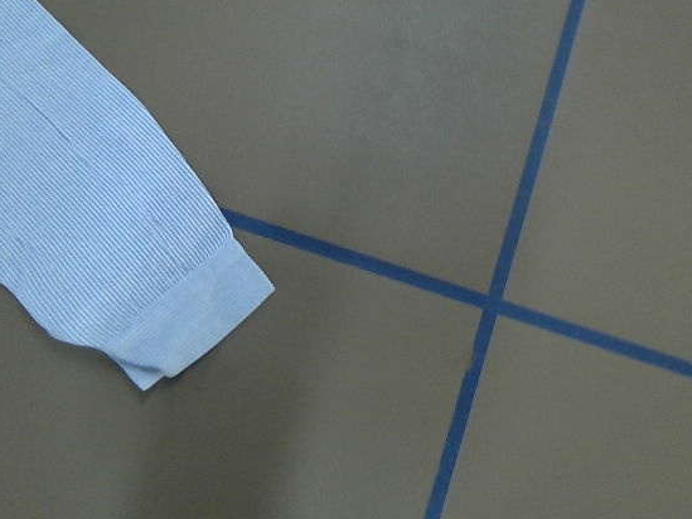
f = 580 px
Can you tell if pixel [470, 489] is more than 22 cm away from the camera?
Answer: Yep
